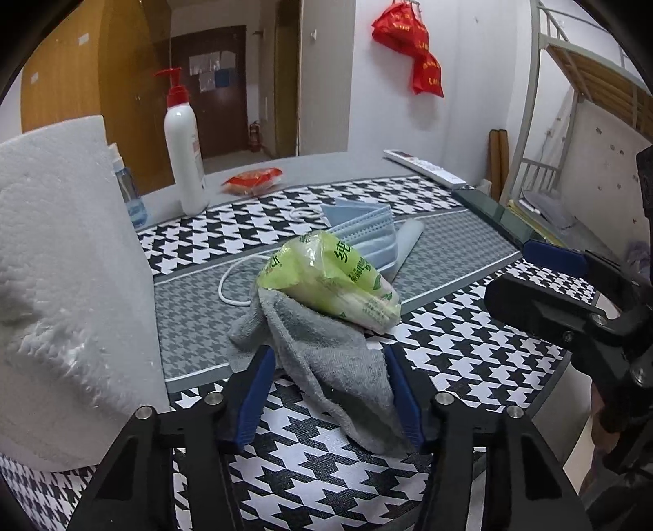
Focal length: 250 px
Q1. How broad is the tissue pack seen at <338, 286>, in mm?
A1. 43

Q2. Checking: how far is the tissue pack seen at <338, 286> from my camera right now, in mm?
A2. 142

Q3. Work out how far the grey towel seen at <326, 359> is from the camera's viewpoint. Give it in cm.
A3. 11.7

